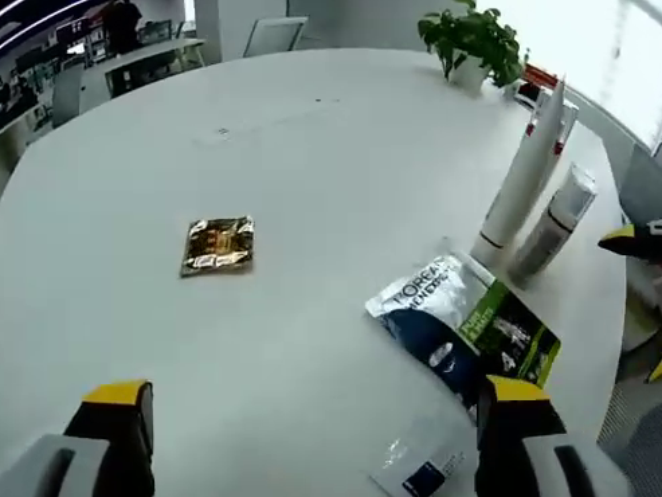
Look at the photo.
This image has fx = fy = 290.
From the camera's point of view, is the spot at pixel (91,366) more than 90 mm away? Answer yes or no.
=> Yes.
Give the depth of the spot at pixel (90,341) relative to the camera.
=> The spot at pixel (90,341) sits about 159 mm away.
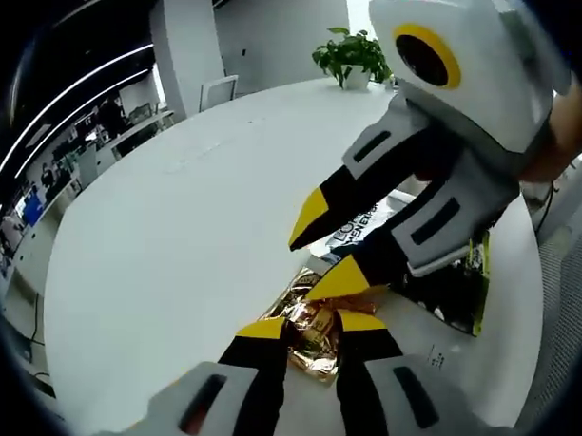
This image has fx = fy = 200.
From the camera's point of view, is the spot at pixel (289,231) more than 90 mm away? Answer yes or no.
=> Yes.
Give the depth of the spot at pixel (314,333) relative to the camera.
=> The spot at pixel (314,333) sits about 112 mm away.
